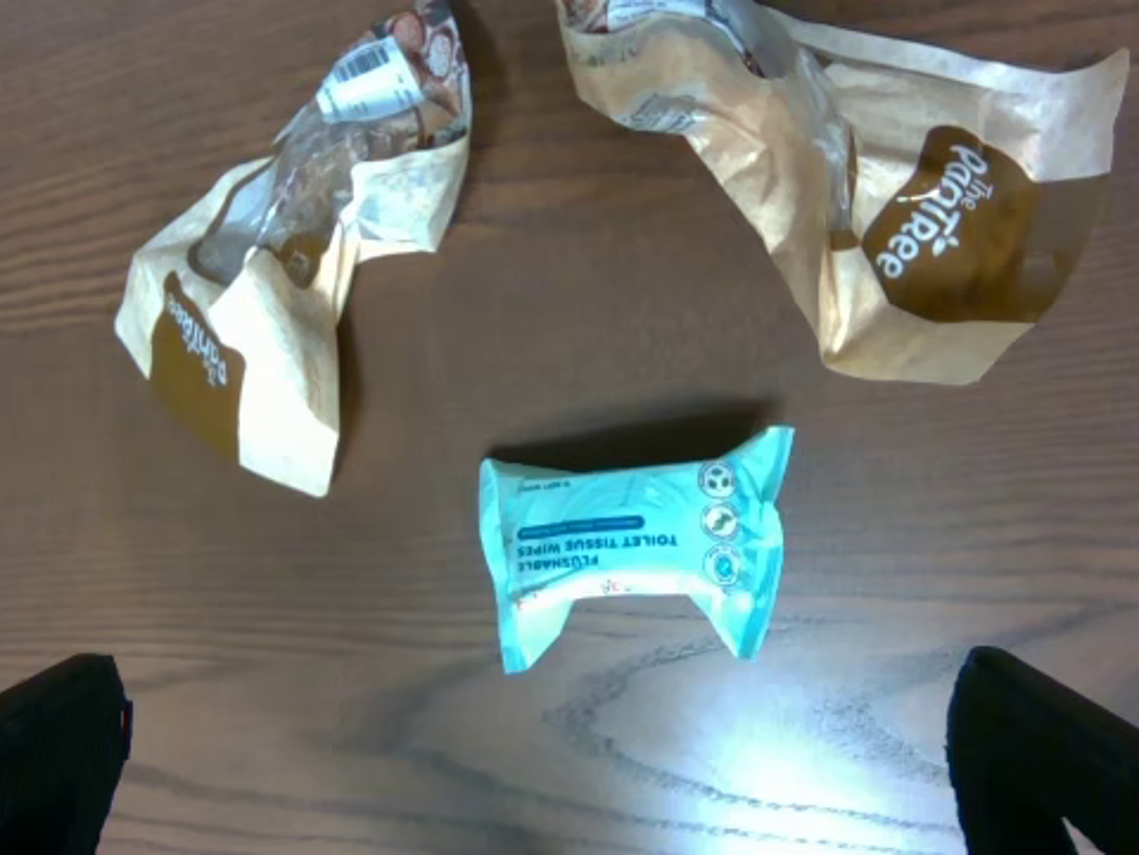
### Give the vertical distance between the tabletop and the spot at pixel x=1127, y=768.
25.3 centimeters

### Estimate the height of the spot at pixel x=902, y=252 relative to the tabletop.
3.8 centimeters

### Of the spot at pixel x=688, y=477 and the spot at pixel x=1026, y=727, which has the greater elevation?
The spot at pixel x=1026, y=727

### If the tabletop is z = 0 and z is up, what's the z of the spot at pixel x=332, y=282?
1.6 centimeters

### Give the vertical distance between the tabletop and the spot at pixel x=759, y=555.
3.8 centimeters

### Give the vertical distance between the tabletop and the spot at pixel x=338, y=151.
5.7 centimeters

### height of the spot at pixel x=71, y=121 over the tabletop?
0.0 centimeters

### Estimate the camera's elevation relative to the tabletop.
32.8 centimeters

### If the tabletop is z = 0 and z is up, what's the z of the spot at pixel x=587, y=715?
0.0 centimeters

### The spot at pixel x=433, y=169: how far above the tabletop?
5.8 centimeters

